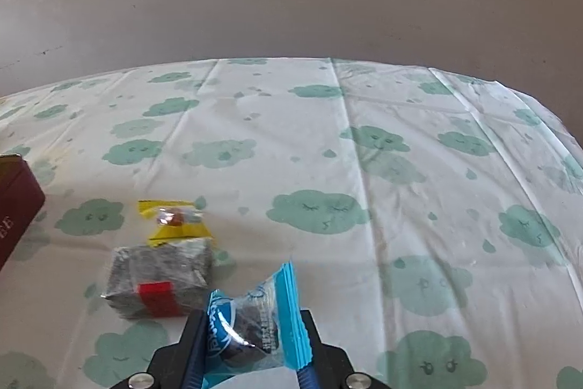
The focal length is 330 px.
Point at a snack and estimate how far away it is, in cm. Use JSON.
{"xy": [166, 280], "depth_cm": 16.7}
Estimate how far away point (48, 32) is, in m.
1.050
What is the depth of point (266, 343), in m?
0.102
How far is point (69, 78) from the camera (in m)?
1.198
